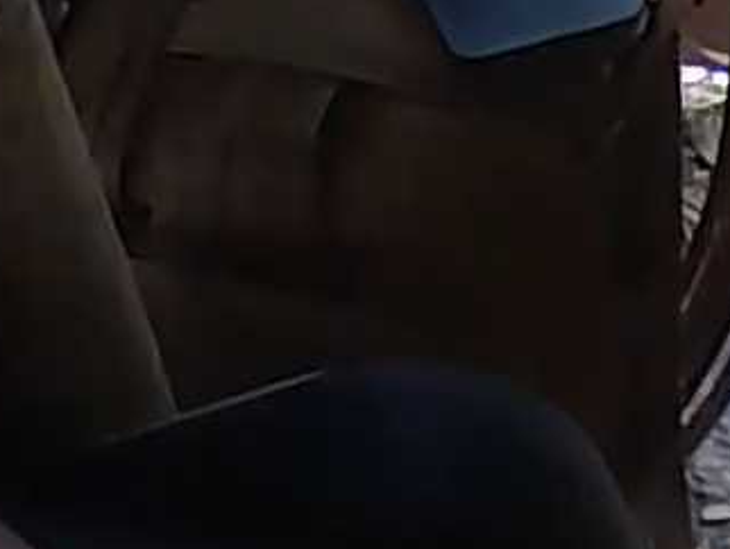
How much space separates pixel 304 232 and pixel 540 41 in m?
0.112

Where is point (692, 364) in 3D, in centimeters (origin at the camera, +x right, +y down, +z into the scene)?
(20.6, 5.7, 92.8)

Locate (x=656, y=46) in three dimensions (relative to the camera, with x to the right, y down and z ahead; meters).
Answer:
(0.112, -0.088, 0.561)

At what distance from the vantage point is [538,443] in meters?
0.424

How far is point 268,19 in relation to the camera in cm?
57.6

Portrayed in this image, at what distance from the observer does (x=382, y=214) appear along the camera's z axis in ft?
1.818

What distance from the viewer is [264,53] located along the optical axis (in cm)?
57.1

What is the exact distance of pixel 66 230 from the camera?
0.408 m

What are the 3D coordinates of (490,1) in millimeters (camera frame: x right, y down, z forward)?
(47, -104, 558)

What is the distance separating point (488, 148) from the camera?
54.7 centimetres

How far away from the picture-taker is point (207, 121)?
0.563 meters

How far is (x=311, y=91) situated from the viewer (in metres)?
0.561

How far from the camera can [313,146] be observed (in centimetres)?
55.2
